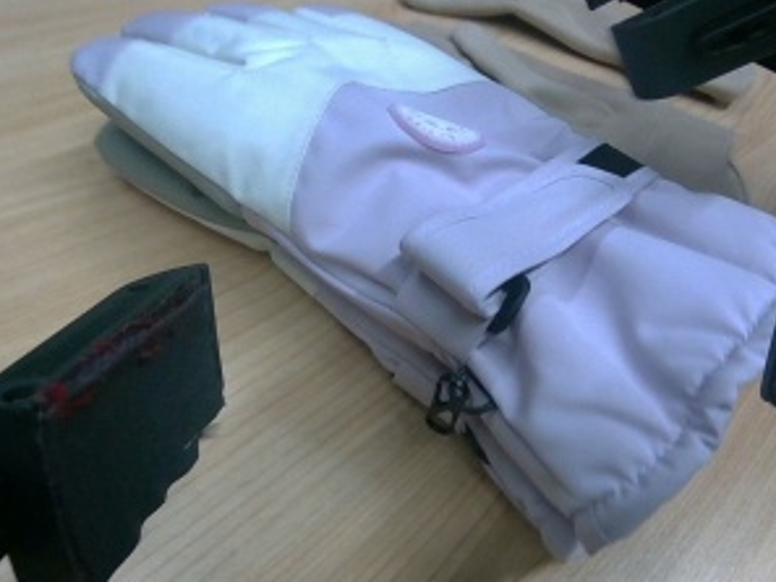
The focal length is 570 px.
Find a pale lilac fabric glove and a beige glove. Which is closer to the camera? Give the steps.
Pale lilac fabric glove: pixel (555, 288), depth: about 13.8 cm
Beige glove: pixel (680, 144), depth: about 30.6 cm
Depths: 13.8 < 30.6
Answer: pale lilac fabric glove
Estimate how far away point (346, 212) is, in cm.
15.8
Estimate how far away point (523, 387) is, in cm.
13.0
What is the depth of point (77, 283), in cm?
19.9
